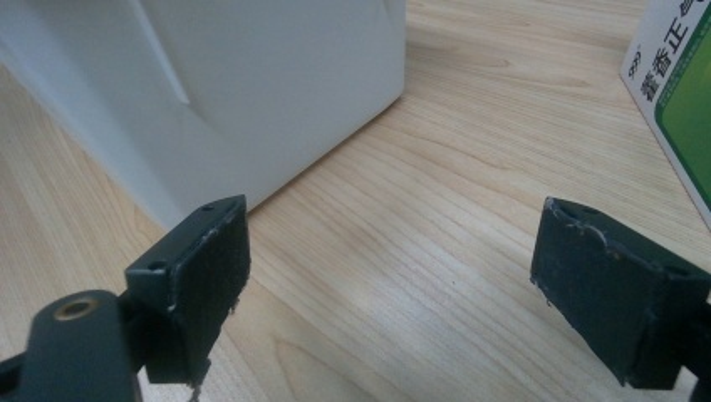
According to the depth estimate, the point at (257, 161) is 15.9 centimetres from the camera.
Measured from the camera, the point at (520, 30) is 27.4 centimetres away.
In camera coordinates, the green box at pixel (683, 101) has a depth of 16.0 centimetres.
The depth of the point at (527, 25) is 28.0 centimetres.
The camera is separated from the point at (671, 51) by 17.0 centimetres.
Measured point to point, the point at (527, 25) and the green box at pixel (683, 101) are 15.2 centimetres apart.
